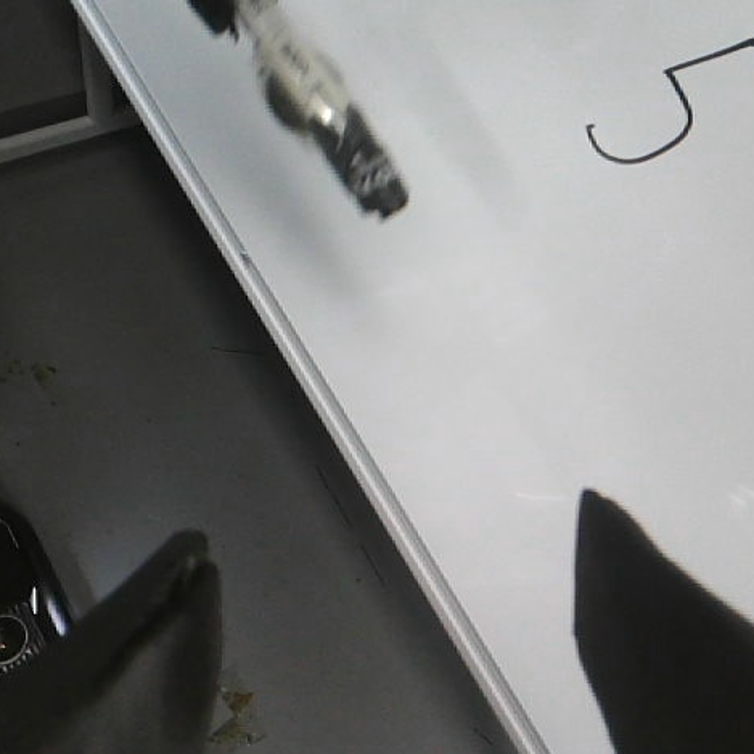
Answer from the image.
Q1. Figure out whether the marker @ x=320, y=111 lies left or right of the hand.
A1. Left

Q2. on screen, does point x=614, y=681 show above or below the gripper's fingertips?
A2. Below

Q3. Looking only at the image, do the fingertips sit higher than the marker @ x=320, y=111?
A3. No

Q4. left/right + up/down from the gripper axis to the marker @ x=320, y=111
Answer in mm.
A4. 26 millimetres to the left, then 58 millimetres up

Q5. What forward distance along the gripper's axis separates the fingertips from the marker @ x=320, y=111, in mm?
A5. 175 millimetres

